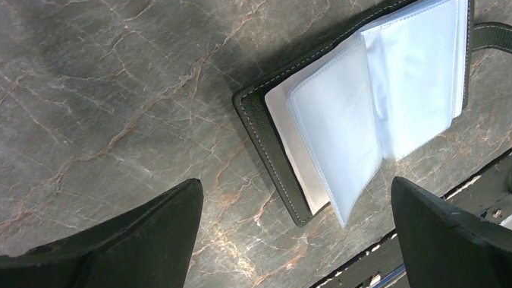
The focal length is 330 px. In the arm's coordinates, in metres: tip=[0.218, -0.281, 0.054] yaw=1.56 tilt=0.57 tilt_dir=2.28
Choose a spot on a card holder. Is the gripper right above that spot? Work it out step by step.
Card holder: pixel (288, 93)
Where the gripper would land: (267, 147)
Error right in the picture ~ 0.010 m
Error up in the picture ~ 0.031 m
Picture right, in the arm's axes = (cos(yaw), sin(yaw)) = (cos(1.56), sin(1.56)) = (0.011, 1.000)
Picture up, in the arm's axes = (-sin(yaw), cos(yaw)) = (-1.000, 0.011)
Move = error right * picture right + error up * picture up = 0.010 * (0.011, 1.000) + 0.031 * (-1.000, 0.011) = (-0.031, 0.010) m
New position = tip + move = (0.218, -0.281) + (-0.031, 0.010) = (0.187, -0.271) m
Distance to move = sqrt((-0.031)**2 + 0.010**2) = 0.033 m
Lined up (within 0.02 m)? 0.033 >= 0.02, so no
